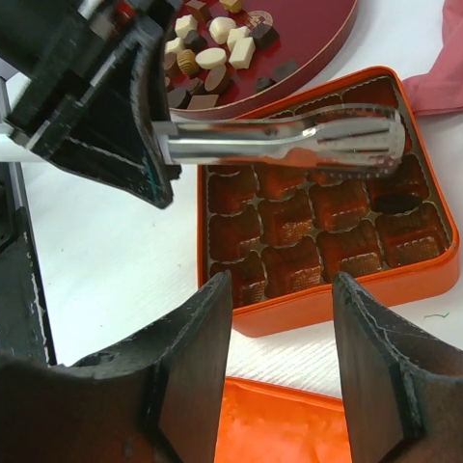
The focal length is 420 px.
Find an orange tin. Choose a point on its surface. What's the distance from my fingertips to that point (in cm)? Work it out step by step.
Where the fingertips would meet: at (280, 280), depth ≈ 15.0 cm
Orange tin: at (294, 227), depth ≈ 35.5 cm
Forward = object depth - fingertip depth = 35.5 - 15.0 = 20.5 cm
Right of the fingertips ≈ 1.0 cm
Down from the fingertips ≈ -2.2 cm
Total distance = √(forward² + right² + down²) = √(20.5² + 1.0² + (-2.2)²) = 20.6 cm
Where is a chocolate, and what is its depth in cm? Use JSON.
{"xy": [262, 33], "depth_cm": 48.3}
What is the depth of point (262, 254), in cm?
32.2
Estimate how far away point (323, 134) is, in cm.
24.8
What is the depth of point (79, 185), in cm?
50.9
